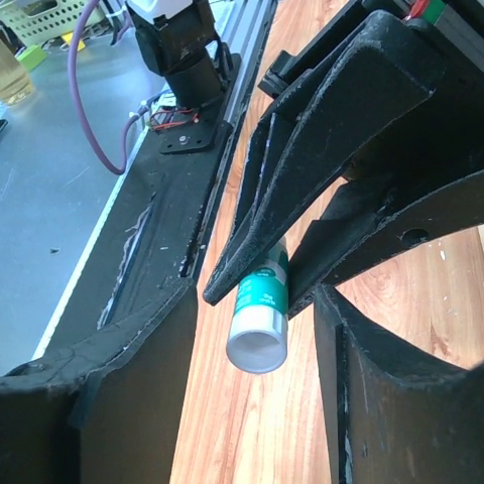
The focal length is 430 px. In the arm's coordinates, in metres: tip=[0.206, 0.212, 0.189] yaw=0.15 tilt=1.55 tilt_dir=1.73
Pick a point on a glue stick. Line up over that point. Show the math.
Glue stick: at (258, 325)
Where the gripper would land: (254, 294)
Offset right in the image ≈ 0.004 m
Offset up in the image ≈ -0.016 m
Image right, in the arm's axes = (cos(yaw), sin(yaw)) = (cos(0.15), sin(0.15)) = (0.989, 0.149)
Image up, in the arm's axes = (-sin(yaw), cos(yaw)) = (-0.149, 0.989)
Move = offset right × image right + offset up × image up = 0.004 × (0.989, 0.149) + (-0.016) × (-0.149, 0.989) = (0.006, -0.015) m
Target = tip + move = (0.206, 0.212) + (0.006, -0.015) = (0.212, 0.197) m
Distance to move = √(0.006² + (-0.015)²) = 0.016 m
Lined up already (within 0.02 m)? 0.016 < 0.02, so yes
